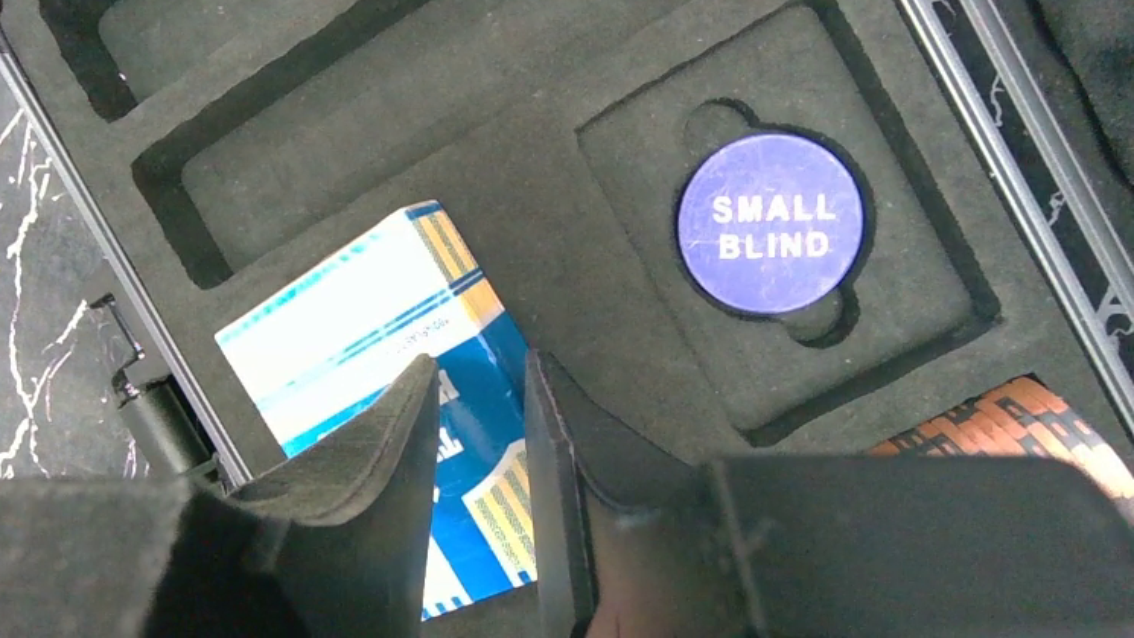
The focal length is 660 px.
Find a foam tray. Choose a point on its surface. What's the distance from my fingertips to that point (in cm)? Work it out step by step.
Where the fingertips would meet: at (481, 364), depth ≈ 14.9 cm
Foam tray: at (297, 70), depth ≈ 17.9 cm
Forward = object depth − fingertip depth = 17.9 − 14.9 = 3.0 cm
Right of the fingertips ≈ -5.1 cm
Down from the fingertips ≈ -7.6 cm
Distance = √(forward² + right² + down²) = √(3.0² + (-5.1)² + (-7.6)²) = 9.6 cm
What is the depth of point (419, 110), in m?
0.185
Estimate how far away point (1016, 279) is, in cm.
15.1
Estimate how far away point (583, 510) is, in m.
0.069
